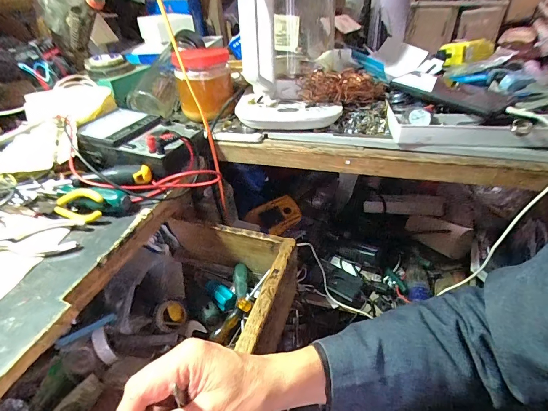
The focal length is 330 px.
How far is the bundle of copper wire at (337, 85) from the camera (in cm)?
50.5
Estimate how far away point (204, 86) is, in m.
0.527
